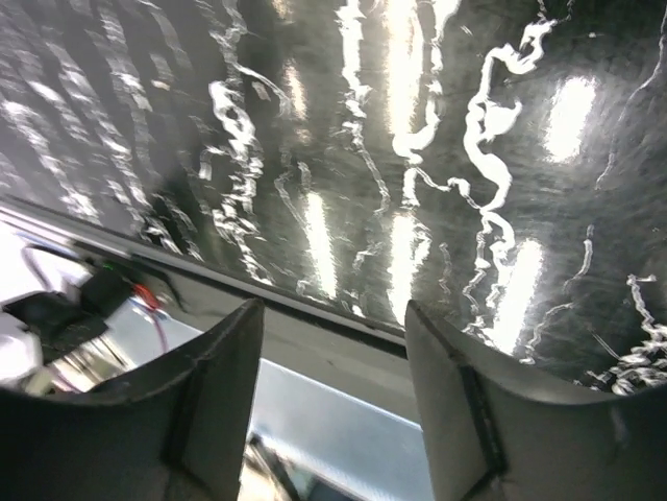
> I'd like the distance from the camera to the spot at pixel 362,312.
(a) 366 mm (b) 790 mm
(a)
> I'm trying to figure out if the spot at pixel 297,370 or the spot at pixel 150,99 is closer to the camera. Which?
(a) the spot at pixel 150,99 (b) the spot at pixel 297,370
(a)
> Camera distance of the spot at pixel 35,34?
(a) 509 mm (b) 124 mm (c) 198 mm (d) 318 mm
(d)
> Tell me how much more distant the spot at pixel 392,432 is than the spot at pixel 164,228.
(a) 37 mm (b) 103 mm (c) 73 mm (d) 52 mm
(c)
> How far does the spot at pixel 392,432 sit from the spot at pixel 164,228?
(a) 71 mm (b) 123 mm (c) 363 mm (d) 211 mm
(c)
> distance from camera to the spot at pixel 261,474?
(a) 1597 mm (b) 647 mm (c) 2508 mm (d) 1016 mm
(d)
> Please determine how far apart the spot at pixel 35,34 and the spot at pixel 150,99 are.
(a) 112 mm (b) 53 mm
(a)
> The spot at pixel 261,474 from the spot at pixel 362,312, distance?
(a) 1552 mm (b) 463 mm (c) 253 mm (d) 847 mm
(d)
